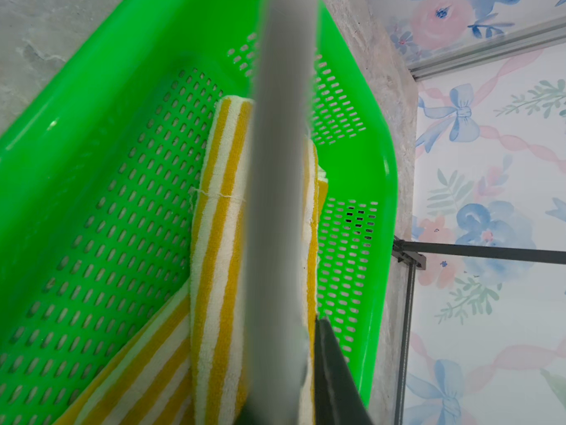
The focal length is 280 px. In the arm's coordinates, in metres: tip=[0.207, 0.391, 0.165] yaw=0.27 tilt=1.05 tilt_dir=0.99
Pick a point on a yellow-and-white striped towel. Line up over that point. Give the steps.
Yellow-and-white striped towel: pixel (175, 377)
Going straight down, the gripper lands at: (310, 336)
Offset right in the image ≈ 0.013 m (as if seen from straight overhead; perspective puts the point's pixel left of the landing spot)
Offset up in the image ≈ -0.050 m
Image right, in the arm's axes = (cos(yaw), sin(yaw)) = (cos(0.27), sin(0.27)) = (0.964, 0.267)
Image up, in the arm's axes = (-sin(yaw), cos(yaw)) = (-0.267, 0.964)
Move = offset right × image right + offset up × image up = 0.013 × (0.964, 0.267) + (-0.050) × (-0.267, 0.964) = (0.026, -0.045) m
Target = tip + move = (0.207, 0.391) + (0.026, -0.045) = (0.233, 0.346) m
Length of the move = √(0.026² + (-0.045)²) = 0.052 m
Lined up before moving (within 0.02 m)? 0.052 ≥ 0.02, so no
